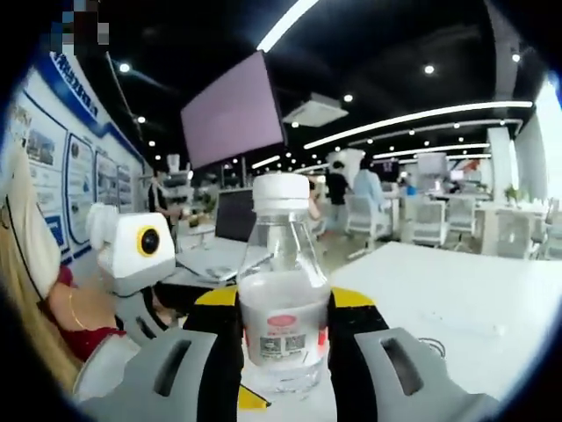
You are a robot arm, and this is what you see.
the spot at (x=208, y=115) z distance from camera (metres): 0.69
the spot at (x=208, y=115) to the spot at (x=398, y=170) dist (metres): 3.24
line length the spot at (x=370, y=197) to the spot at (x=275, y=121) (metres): 2.12
